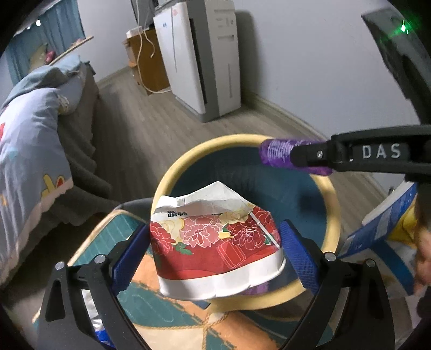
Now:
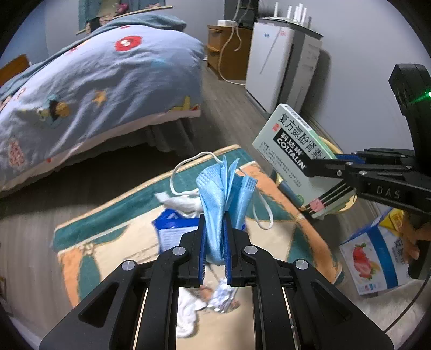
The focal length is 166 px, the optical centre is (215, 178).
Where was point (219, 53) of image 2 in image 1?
[137, 67]
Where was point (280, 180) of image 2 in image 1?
hidden
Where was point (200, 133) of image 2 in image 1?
[127, 173]
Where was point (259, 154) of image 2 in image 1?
hidden
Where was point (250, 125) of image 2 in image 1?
[182, 137]
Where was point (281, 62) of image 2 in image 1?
[186, 47]
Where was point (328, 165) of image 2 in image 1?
moved
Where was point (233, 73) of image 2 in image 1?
[159, 81]
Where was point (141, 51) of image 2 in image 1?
[3, 144]
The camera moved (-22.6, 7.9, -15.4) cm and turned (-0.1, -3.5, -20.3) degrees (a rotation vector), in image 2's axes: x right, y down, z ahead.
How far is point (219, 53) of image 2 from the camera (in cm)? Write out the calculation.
Match in image 1: (137, 67)
Lens distortion: too large to triangulate
Estimated depth ≈ 107.3 cm
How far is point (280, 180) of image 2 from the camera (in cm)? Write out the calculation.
Match in image 1: hidden, so can't triangulate
Estimated depth ≈ 32.8 cm
